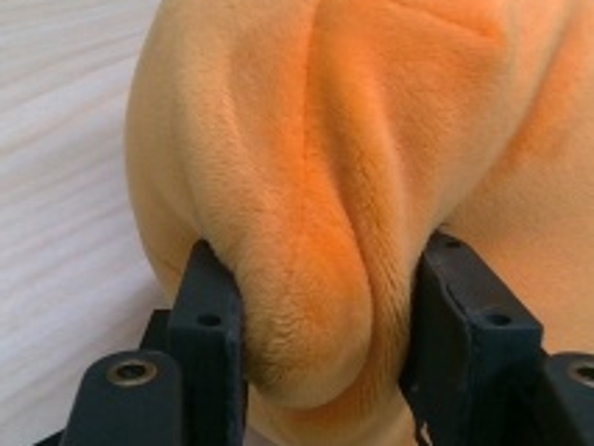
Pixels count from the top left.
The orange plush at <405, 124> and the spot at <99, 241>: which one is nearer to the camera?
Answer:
The orange plush at <405, 124>.
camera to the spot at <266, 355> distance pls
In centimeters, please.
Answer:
9 cm.
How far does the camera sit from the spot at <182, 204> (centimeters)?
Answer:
9 cm.
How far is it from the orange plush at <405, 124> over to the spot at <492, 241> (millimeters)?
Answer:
30 mm.
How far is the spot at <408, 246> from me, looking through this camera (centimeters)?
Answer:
9 cm.
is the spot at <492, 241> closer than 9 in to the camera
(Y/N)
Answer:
Y.
